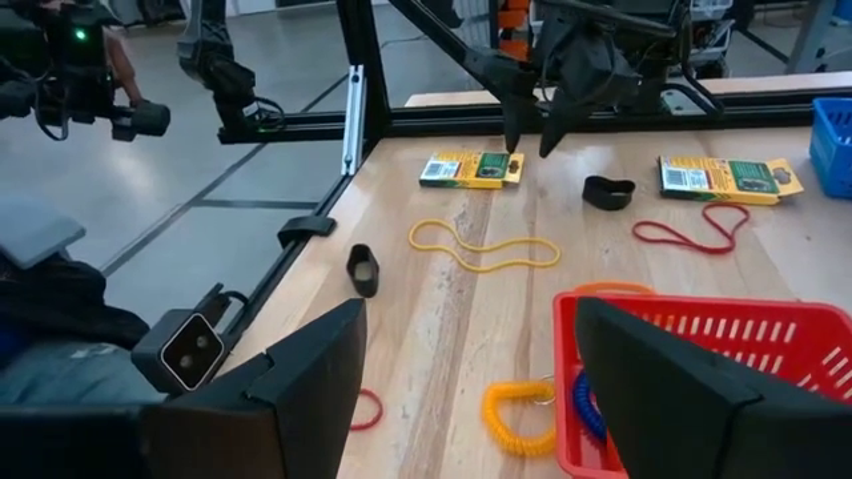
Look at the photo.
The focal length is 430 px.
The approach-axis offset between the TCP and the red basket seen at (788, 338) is 11.8 centimetres.
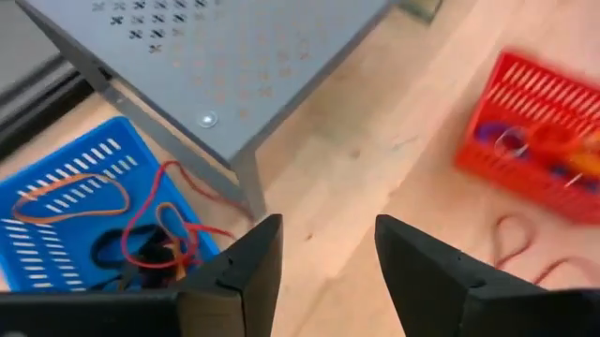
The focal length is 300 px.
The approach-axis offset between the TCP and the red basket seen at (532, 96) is 20.0 centimetres.
